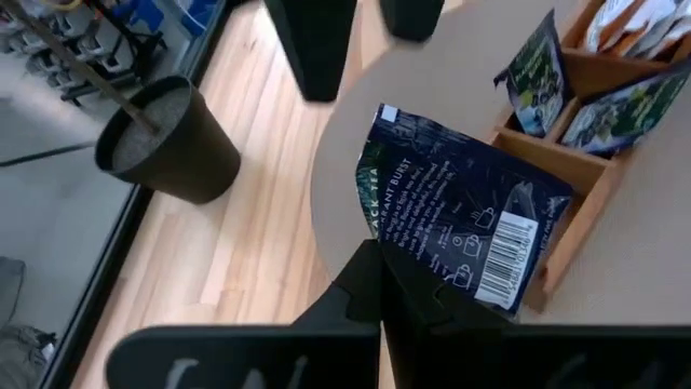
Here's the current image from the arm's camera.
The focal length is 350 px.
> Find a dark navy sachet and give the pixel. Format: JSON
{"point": [454, 233]}
